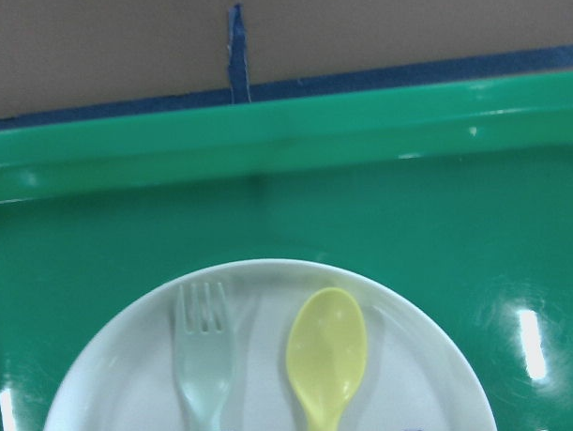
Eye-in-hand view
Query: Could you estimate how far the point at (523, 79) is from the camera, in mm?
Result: The camera is 162 millimeters from the point at (523, 79).
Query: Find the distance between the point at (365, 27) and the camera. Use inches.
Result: The depth is 7.6 inches.
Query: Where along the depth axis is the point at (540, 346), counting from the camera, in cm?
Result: 20.1 centimeters.
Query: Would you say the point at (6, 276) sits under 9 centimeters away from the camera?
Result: Nope
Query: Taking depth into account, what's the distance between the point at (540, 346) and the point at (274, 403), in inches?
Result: Looks like 5.0 inches.
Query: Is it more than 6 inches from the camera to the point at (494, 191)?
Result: Yep
